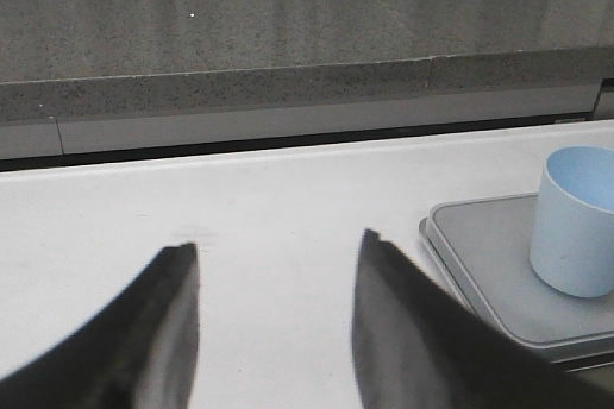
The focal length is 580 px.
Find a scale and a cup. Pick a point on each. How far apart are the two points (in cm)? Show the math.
Scale: pixel (599, 338), depth ≈ 36.7 cm
Cup: pixel (609, 236), depth ≈ 35.0 cm
Difference across the image ≈ 6.7 cm
Depth difference = 36.7 - 35.0 = 1.7 cm
Distance = sqrt(difference across the image^2 + depth difference^2) = sqrt(6.7^2 + 1.7^2) = 6.9 cm
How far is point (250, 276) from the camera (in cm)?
46.0
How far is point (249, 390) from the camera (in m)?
0.376
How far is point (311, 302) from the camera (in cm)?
43.9
